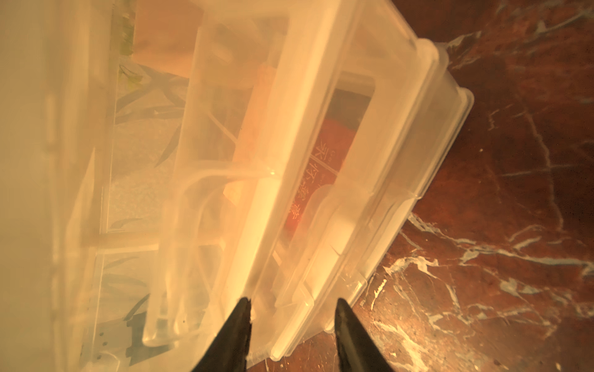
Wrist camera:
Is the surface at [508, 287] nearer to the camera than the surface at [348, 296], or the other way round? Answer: surface at [508, 287]
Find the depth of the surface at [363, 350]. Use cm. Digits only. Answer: 6.5
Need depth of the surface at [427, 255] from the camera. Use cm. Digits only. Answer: 16.2
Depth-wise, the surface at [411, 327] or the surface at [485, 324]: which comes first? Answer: surface at [485, 324]
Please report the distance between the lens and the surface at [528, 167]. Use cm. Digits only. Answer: 12.5
